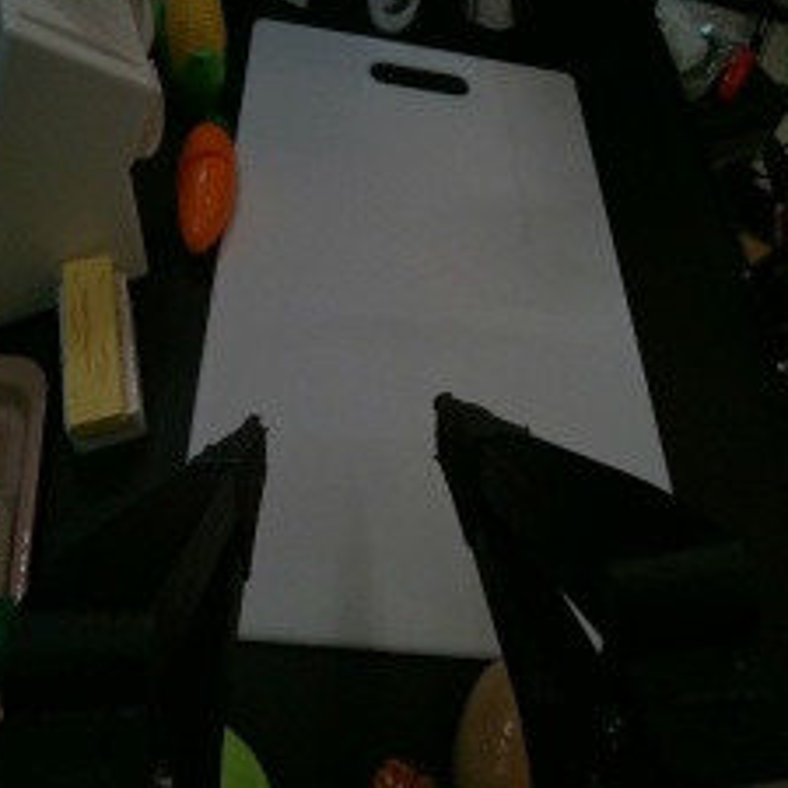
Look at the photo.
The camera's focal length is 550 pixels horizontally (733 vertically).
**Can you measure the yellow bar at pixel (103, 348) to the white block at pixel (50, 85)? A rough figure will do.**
0.10 metres

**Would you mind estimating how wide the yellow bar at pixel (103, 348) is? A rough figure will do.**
0.04 metres

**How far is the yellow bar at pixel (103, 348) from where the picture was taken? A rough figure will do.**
0.29 metres

